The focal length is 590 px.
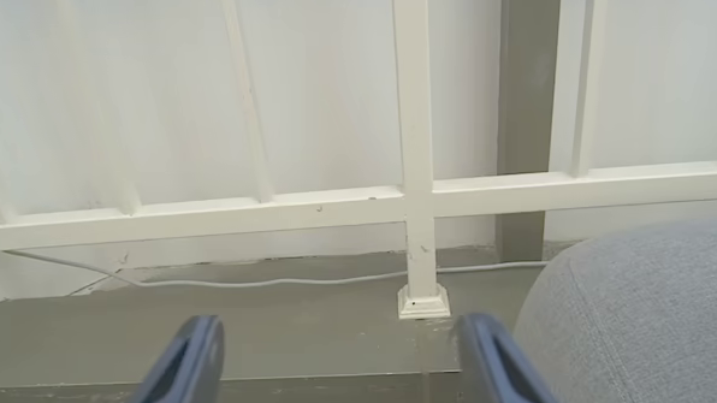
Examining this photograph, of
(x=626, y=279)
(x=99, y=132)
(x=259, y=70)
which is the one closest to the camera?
(x=626, y=279)

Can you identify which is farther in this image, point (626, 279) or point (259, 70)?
point (259, 70)

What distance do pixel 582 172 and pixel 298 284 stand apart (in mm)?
438

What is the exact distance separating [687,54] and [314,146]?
0.549m

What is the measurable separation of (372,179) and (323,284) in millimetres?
199

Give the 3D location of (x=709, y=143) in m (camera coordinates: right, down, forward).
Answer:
(0.520, -0.082, 0.922)

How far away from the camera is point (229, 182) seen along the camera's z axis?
1.008 meters

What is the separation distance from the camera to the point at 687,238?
1.396ft

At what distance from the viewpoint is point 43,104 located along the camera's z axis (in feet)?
3.187

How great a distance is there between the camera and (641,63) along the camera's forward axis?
88.4cm

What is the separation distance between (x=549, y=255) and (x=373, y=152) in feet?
1.063

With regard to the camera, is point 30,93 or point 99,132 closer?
point 99,132

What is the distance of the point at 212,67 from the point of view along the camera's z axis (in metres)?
0.941

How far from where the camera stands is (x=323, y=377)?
716 millimetres

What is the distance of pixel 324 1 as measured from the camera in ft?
2.943

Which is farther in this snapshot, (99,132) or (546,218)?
(546,218)

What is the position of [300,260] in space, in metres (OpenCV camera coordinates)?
(-0.098, 0.102, 0.997)

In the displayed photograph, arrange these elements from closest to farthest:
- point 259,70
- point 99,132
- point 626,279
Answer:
point 626,279, point 99,132, point 259,70

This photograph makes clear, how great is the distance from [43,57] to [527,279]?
0.829 metres

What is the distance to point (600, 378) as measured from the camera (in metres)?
0.347

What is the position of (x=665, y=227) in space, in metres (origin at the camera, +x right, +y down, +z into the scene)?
(0.228, 0.021, 0.451)

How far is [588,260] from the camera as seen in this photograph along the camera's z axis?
0.446 metres

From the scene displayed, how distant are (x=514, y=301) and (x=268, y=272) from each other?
1.287 feet
